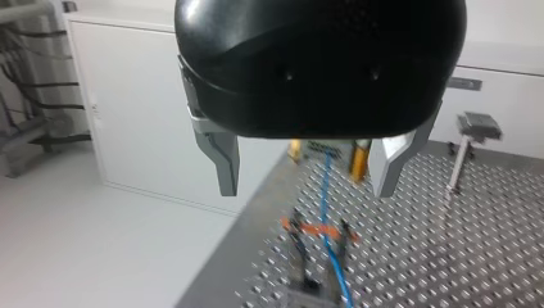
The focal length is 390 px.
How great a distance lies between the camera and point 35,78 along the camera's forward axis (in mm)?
1731

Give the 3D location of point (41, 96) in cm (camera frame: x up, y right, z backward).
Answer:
(31.3, -106.1, -176.9)

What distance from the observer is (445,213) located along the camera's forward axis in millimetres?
496

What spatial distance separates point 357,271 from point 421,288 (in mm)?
63

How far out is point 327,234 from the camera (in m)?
0.453

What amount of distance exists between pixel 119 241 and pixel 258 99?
146.9 cm

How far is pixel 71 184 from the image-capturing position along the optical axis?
5.601ft

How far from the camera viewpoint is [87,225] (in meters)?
1.482

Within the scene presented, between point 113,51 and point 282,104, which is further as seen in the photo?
point 113,51

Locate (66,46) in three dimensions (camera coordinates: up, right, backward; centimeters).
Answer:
(50.2, -88.4, -164.5)

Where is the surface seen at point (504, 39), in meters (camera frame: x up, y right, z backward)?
(0.357, 0.642, -1.098)

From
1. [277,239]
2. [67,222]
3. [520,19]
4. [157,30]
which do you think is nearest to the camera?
[277,239]

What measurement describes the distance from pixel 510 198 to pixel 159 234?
3.948 ft

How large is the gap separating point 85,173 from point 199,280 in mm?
1616

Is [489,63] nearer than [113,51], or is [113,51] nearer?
[489,63]

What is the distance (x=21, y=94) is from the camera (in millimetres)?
1729

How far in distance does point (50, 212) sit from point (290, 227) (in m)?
1.413

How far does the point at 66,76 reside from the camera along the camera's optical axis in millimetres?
1730

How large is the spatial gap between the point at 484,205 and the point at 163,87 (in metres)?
1.132

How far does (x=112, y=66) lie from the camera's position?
1.397m

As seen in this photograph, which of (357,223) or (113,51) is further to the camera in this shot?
(113,51)

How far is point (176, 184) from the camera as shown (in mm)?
1574

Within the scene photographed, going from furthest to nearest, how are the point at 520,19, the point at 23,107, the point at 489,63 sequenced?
the point at 23,107, the point at 520,19, the point at 489,63
